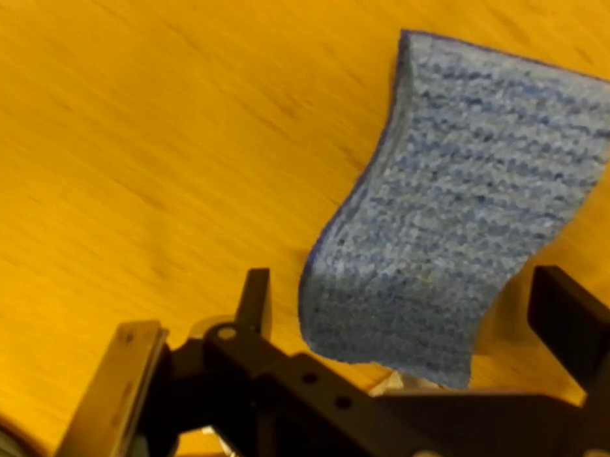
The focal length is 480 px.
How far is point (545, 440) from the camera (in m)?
0.086
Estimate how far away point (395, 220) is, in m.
0.143
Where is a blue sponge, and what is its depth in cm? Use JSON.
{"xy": [478, 180], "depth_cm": 13.7}
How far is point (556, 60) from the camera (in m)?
0.148
